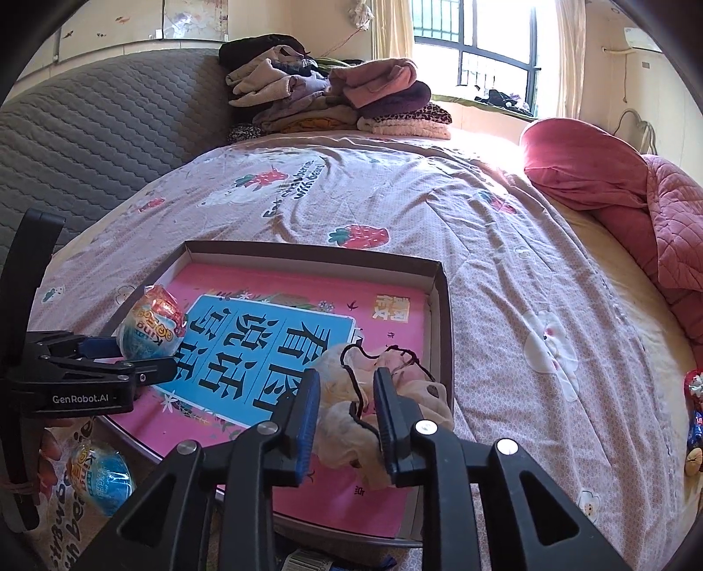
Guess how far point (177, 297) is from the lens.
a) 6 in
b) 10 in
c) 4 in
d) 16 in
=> b
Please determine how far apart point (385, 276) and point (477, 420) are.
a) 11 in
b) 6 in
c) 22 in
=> b
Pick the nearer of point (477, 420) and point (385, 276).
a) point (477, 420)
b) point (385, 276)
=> a
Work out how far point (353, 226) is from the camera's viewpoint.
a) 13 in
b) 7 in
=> a
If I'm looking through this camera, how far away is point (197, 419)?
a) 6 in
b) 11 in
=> a
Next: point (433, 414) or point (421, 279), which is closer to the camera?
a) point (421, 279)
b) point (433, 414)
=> b
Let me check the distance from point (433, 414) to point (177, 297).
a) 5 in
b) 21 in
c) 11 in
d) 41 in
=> c
